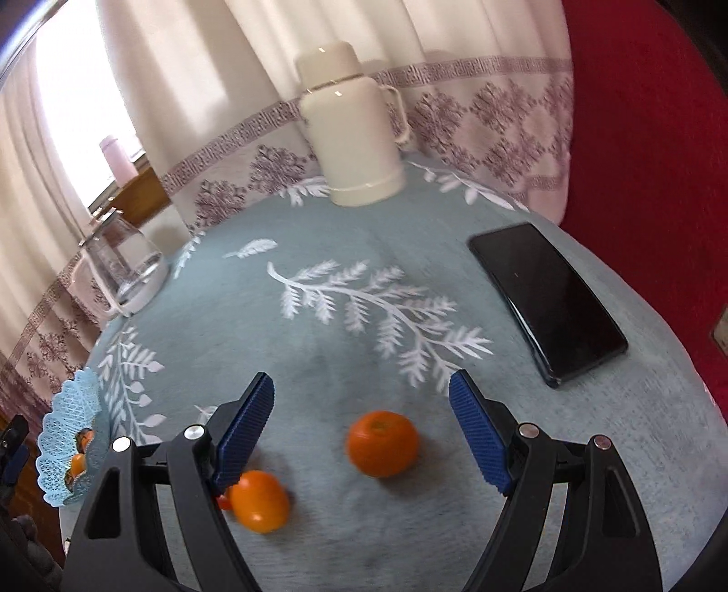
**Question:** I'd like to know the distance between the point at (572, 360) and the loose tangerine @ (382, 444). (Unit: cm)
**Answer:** 13.1 cm

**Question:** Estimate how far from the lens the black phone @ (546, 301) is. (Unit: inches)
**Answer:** 7.1 in

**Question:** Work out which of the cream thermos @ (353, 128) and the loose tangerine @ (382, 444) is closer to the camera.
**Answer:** The loose tangerine

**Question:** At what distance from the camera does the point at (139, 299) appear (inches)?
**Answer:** 16.2 in

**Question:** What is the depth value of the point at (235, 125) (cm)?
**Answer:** 47.0 cm

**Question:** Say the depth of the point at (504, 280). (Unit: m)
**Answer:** 0.207 m

